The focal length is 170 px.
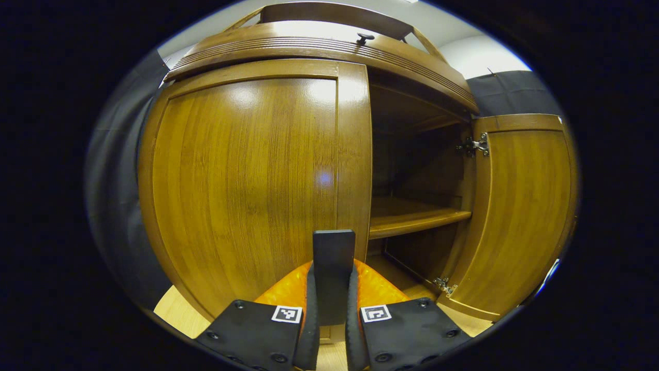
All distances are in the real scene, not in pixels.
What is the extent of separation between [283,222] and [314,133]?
3.84 inches

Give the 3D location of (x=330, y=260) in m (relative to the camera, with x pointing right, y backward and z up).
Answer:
(0.001, -0.108, -0.061)

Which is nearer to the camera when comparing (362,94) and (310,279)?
(310,279)

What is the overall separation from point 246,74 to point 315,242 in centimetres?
19.7

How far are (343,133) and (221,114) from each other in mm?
125

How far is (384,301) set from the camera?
66 millimetres

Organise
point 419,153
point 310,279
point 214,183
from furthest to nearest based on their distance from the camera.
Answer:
point 419,153 > point 214,183 > point 310,279

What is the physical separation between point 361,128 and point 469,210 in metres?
0.321

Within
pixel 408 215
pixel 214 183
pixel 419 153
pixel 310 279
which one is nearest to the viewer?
pixel 310 279

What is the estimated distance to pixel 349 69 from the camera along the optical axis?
14.2cm

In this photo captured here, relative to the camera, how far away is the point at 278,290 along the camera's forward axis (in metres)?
0.082

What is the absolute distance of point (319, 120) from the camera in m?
0.145

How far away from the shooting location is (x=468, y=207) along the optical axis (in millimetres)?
267

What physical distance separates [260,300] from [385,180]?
1.803 feet

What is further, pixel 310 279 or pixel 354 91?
pixel 354 91

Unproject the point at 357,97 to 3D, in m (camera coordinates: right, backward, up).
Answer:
(0.029, -0.147, 0.103)

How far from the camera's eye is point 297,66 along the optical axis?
130 millimetres

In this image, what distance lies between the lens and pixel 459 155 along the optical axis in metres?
0.290

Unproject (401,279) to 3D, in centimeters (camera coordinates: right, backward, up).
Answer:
(23.0, -41.3, -33.7)

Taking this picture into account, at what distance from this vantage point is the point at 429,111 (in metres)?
0.248

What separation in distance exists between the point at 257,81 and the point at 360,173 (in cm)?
15.4

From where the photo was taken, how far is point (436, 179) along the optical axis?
37.2 centimetres

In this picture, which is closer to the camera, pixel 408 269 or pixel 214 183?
pixel 214 183
